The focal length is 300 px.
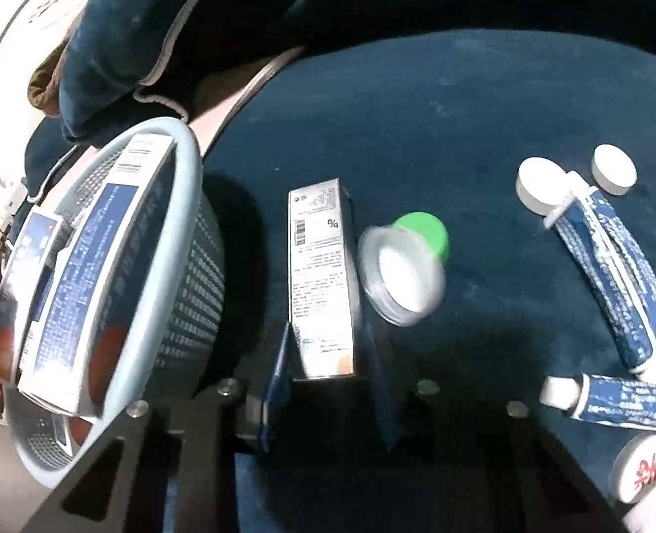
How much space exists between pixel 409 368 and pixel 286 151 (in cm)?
17.2

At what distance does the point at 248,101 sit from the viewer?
27.2 cm

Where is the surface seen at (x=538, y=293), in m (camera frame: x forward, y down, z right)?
(0.105, 0.011, 0.088)

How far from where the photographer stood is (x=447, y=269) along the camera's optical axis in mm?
125

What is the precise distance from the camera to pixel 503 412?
0.065 meters

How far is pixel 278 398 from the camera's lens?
0.278 ft

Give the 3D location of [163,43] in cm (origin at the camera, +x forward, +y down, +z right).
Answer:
(20.6, -22.1, -16.3)

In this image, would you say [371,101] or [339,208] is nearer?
[339,208]

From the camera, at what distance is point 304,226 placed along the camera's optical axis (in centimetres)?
13.9

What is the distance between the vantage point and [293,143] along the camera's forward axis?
0.677ft

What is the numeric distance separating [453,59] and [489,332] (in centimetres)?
23.4

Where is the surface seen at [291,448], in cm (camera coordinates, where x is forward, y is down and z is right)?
(11.3, 7.8, -1.6)

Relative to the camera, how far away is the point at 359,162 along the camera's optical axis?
17.4cm

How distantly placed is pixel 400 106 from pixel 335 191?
10.2cm

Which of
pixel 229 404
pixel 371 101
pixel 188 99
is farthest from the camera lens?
pixel 188 99

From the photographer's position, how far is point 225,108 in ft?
0.917

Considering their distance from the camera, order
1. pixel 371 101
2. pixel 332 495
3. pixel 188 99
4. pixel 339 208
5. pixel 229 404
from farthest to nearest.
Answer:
pixel 188 99 > pixel 371 101 > pixel 339 208 > pixel 332 495 > pixel 229 404

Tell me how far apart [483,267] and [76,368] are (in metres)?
0.170

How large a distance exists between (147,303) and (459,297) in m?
0.119

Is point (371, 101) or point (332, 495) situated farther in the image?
point (371, 101)

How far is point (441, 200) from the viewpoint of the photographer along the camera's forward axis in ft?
0.468

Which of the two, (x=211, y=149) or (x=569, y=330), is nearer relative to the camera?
(x=569, y=330)

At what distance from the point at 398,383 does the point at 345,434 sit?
0.045 m
